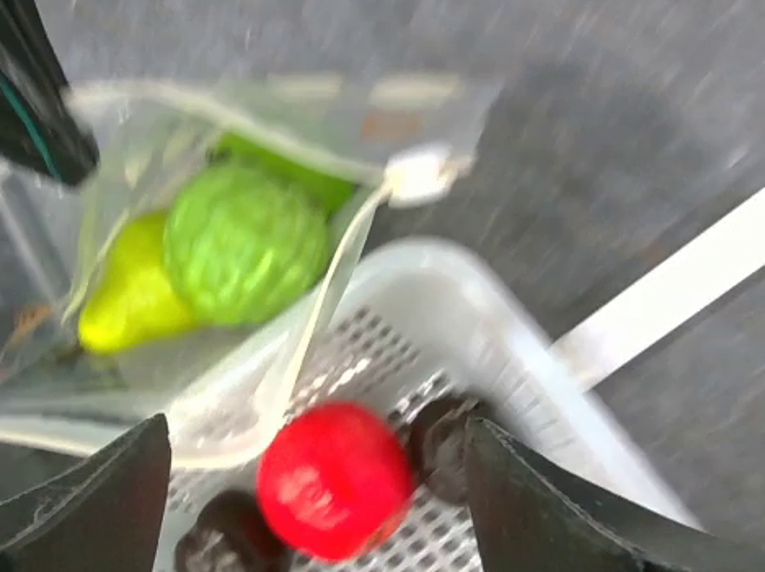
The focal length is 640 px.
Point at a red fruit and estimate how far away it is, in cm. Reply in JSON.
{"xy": [333, 481], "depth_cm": 29.8}
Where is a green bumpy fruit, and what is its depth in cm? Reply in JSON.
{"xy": [247, 237], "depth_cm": 25.9}
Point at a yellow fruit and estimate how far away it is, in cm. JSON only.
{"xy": [134, 310], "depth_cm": 29.8}
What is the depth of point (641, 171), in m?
0.342
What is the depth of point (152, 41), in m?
0.461
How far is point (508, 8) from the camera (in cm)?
37.5
